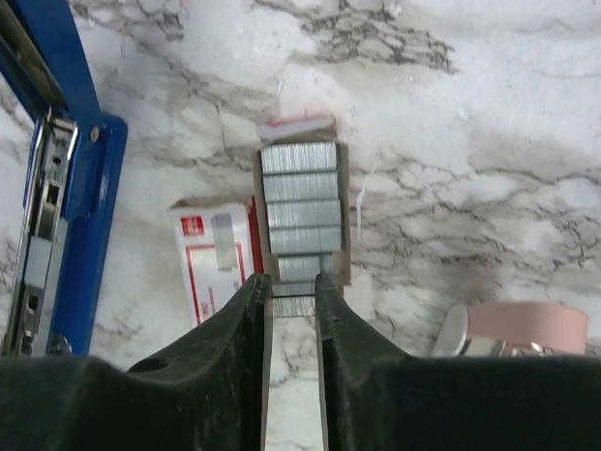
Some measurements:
In this image, the depth of the surface at (109, 229) is roughly 0.216 m.
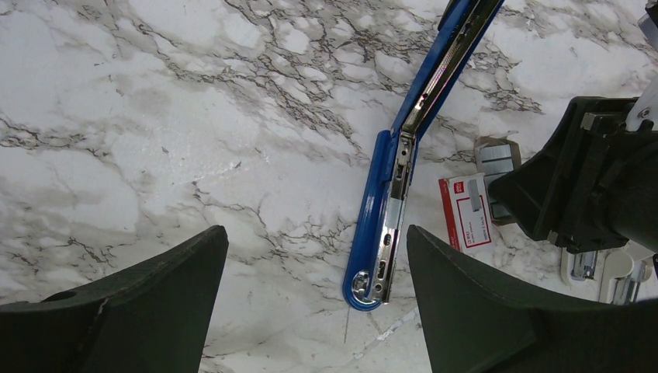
In this image, the depth of the surface at (147, 211) is roughly 0.250 m.
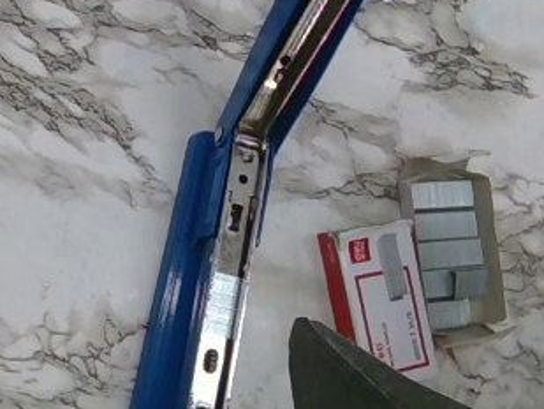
In this image, the depth of the surface at (88, 300) is roughly 0.291 m.
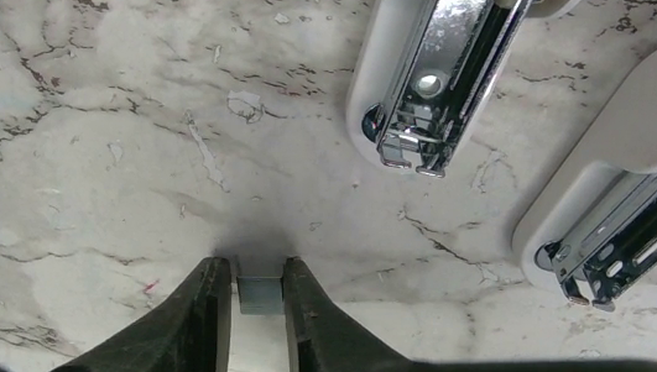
In this image, the depth of the surface at (611, 6) is roughly 0.111 m.
